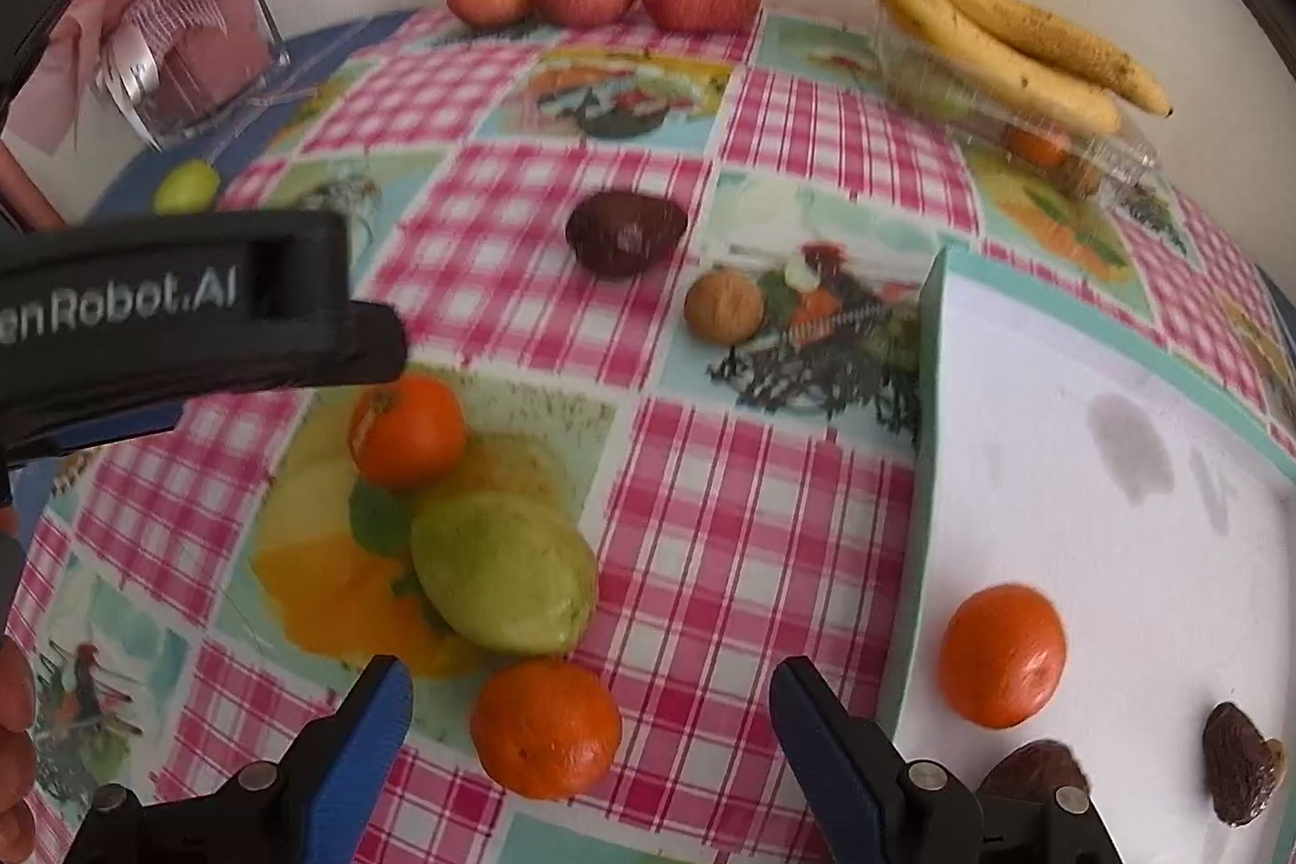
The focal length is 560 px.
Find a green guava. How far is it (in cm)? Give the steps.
Position in the image: (503, 571)
Opposite edges: (489, 651), (513, 489)
Apparent size = √((513 - 489)² + (651 - 489)²) = 164 px
Actual size ≈ 3.9 cm
Distance = focal length · actual size / apparent size = 560 · 3.9 / 164 = 13.3 cm
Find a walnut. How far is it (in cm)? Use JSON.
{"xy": [724, 306], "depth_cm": 15.7}
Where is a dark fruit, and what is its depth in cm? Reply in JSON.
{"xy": [626, 233], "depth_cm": 16.6}
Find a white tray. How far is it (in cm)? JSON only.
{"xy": [922, 474], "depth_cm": 13.6}
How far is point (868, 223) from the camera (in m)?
0.185
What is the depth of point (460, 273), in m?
0.198
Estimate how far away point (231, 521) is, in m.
0.175
